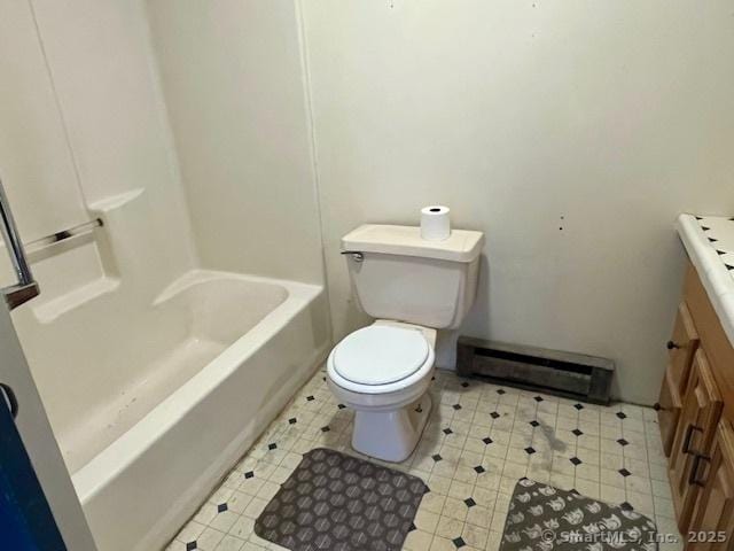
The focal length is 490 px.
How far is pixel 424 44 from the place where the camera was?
1.72 m

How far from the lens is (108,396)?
1.95 meters

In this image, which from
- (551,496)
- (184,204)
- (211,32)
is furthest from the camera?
(184,204)

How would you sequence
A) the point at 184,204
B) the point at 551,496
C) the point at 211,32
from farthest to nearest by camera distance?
the point at 184,204 > the point at 211,32 > the point at 551,496

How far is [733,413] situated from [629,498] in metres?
0.66

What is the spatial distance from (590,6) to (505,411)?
1.44m

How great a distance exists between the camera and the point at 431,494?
1603 mm

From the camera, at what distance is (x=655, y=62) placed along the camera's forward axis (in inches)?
59.1

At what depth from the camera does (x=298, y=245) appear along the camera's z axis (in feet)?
7.21

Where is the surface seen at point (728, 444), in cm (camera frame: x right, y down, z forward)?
(75, 35, 103)

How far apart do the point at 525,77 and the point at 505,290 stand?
2.61ft

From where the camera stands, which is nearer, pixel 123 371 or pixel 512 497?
pixel 512 497

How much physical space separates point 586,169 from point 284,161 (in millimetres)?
1160

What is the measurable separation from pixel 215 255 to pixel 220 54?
0.90 meters

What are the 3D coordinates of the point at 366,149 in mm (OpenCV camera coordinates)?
(-2, -497, 1949)

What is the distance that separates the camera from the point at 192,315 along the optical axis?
230 cm

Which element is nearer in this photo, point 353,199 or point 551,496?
point 551,496

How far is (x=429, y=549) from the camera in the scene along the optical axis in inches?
56.0

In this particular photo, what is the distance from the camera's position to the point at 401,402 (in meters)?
1.56

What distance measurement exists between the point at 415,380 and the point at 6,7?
1744mm

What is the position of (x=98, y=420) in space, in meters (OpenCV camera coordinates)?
(-1.02, 0.55, 1.88)

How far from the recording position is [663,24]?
4.78 feet
